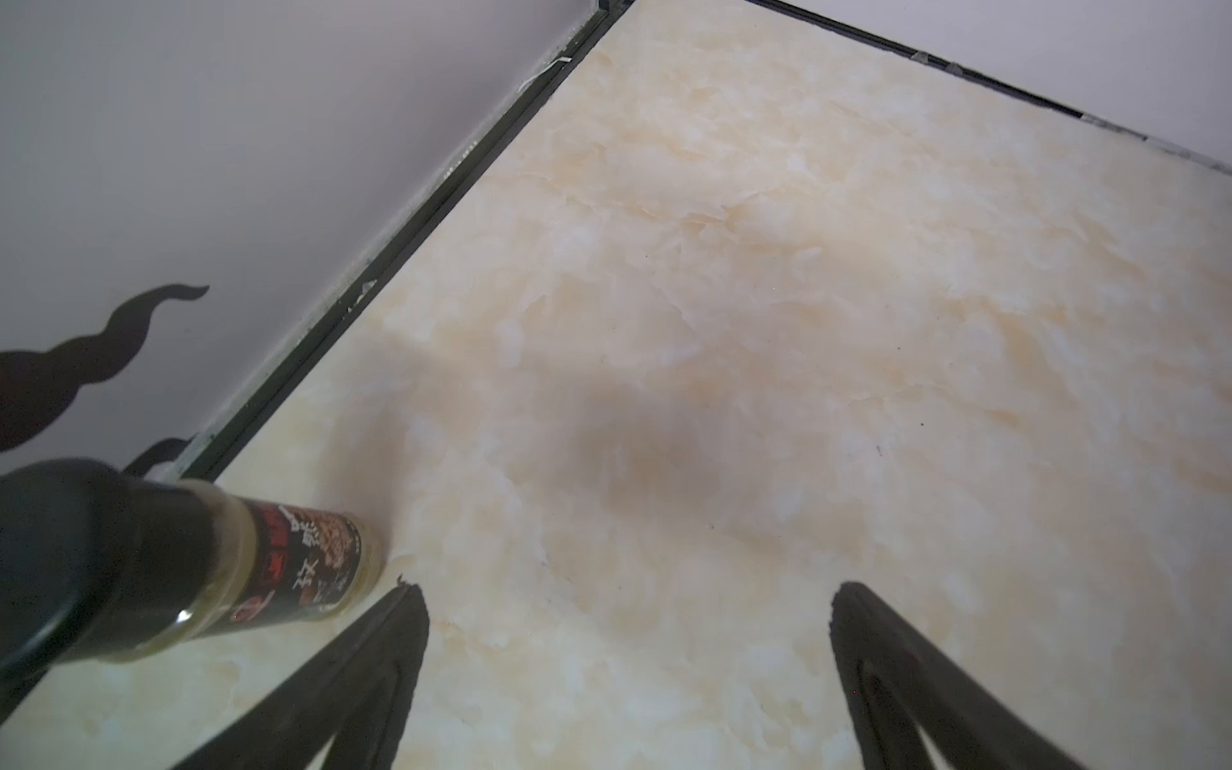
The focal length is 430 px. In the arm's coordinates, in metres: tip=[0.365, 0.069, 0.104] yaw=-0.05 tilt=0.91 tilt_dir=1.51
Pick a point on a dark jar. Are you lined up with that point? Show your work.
Dark jar: pixel (294, 566)
Where the gripper would land, going straight down: (616, 602)
Gap right in the image: about -0.102 m
Gap up in the image: about 0.011 m
Image right, in the arm's axes = (cos(yaw), sin(yaw)) = (cos(-0.05), sin(-0.05)) = (0.999, -0.050)
Image up, in the arm's axes = (-sin(yaw), cos(yaw)) = (0.050, 0.999)
Move = gap right * image right + gap up * image up = -0.102 * (0.999, -0.050) + 0.011 * (0.050, 0.999) = (-0.101, 0.016) m
Goal = tip + move = (0.365, 0.069) + (-0.101, 0.016) = (0.264, 0.085) m
Distance to move = sqrt((-0.101)^2 + 0.016^2) = 0.102 m
Lined up (within 0.02 m)? 0.102 >= 0.02, so no
